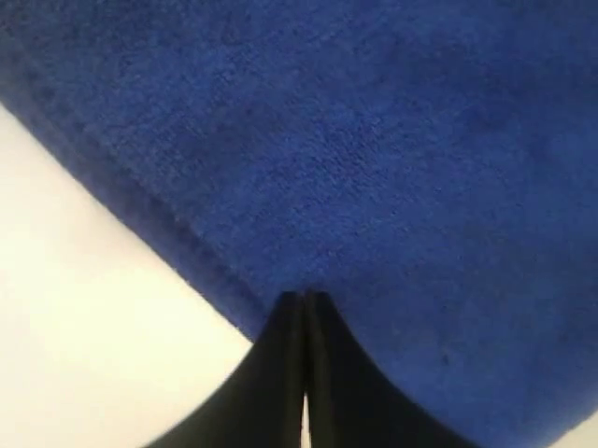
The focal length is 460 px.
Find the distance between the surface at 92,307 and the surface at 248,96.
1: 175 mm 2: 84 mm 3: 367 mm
2
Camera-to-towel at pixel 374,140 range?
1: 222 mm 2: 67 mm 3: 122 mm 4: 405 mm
3
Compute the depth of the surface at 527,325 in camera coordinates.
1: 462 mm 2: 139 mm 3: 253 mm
2
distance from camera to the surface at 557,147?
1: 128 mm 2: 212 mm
1
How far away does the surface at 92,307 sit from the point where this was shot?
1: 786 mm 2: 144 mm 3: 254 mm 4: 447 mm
2
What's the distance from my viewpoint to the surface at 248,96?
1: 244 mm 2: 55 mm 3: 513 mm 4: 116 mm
4
